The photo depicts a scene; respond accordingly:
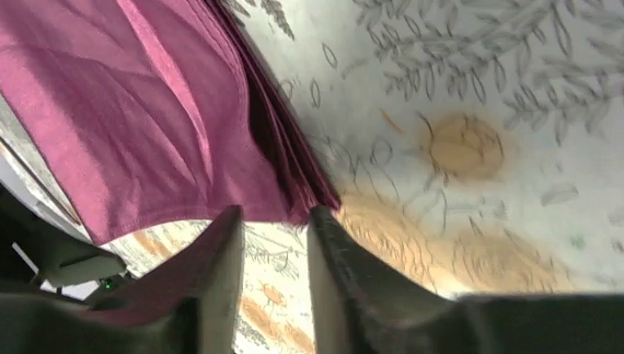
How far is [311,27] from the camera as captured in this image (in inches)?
4.64

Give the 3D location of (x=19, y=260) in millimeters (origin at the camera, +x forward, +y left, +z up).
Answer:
(354, 229, -65)

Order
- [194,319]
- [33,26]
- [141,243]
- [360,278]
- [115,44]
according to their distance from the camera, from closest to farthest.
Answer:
[194,319] → [360,278] → [115,44] → [33,26] → [141,243]

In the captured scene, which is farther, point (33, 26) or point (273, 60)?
point (33, 26)

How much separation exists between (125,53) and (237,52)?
7.2 centimetres

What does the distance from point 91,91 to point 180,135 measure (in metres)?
0.07

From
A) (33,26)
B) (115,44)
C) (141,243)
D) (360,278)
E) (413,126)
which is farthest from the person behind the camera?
(141,243)

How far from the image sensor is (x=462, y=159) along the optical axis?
0.11 m

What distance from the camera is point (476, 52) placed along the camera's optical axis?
3.70 inches

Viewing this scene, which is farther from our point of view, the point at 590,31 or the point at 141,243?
the point at 141,243

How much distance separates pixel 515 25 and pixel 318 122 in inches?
2.56

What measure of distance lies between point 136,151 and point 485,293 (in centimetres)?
18.4

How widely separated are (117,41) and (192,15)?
0.06 m

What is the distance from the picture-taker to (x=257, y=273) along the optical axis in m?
0.26

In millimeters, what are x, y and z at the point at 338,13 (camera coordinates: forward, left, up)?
(109, -6, 38)

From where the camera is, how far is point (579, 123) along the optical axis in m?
0.09

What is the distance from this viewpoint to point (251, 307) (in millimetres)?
303

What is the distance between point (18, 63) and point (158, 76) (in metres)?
0.14

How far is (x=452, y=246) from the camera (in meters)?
0.14

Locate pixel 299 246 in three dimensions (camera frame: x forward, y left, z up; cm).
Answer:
(20.1, 0.6, -2.9)

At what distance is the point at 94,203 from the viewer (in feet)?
0.98

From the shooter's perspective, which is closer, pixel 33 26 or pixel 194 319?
pixel 194 319

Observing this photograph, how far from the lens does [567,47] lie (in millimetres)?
83
